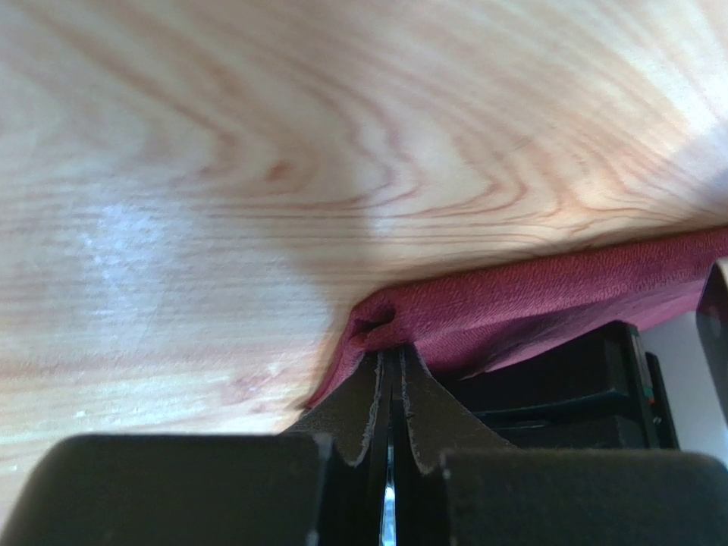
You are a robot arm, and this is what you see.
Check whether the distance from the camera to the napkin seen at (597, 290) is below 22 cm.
yes

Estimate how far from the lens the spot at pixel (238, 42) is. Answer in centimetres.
5.5 cm

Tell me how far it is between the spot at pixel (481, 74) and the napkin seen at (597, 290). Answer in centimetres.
9.8 cm

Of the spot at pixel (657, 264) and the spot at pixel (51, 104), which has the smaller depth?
the spot at pixel (51, 104)

